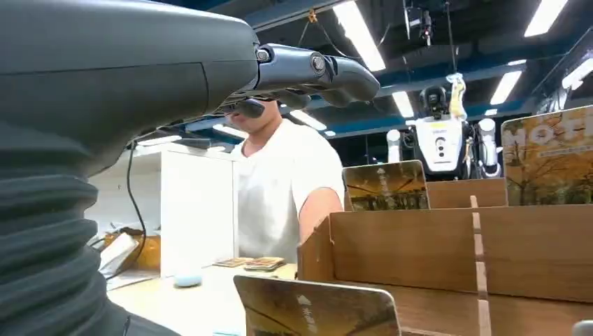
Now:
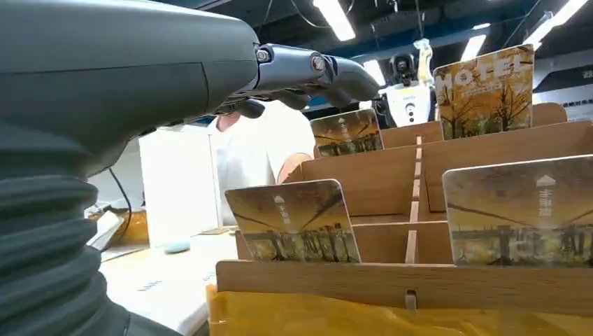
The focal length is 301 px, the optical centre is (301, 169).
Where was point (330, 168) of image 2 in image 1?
[365, 225]
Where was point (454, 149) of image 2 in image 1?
[523, 218]
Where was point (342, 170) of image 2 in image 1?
[379, 229]
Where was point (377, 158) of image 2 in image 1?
[423, 219]
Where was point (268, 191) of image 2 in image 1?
[289, 287]
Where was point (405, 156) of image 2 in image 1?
[458, 220]
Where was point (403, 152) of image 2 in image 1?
[455, 215]
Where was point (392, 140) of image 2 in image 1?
[439, 197]
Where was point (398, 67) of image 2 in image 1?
[430, 100]
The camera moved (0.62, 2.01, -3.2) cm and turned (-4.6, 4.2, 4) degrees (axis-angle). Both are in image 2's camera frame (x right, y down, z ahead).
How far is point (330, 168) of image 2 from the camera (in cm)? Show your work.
In image 1: (365, 225)
Lens distortion: small
Without the rotation = (365, 225) rotated by (4.6, -4.2, -4) degrees = (344, 196)
Disparity in y = 196 − 168 = 28 px
Pixels from centre = 196 − 169 = 27 px
Depth = (focal length × move down − pixels from centre × move ahead) ÷ disparity = (301 × 2.01 − 27 × (-3.2)) ÷ 28 = (605.01 − (-86.4)) ÷ 28 = 691.41 ÷ 28 = 24.7 cm
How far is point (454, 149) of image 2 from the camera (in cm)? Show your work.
In image 1: (523, 218)
Lens distortion: small
Without the rotation = (523, 218) rotated by (4.6, -4.2, -4) degrees = (491, 178)
Disparity in x = 491 − 454 = 37 px
Pixels from centre = 491 − 301 = 190 px
Depth = (focal length × move right − pixels from centre × move ahead) ÷ disparity = (301 × 0.62 − 190 × (-3.2)) ÷ 37 = (186.62 − (-608)) ÷ 37 = 794.62 ÷ 37 = 21.5 cm
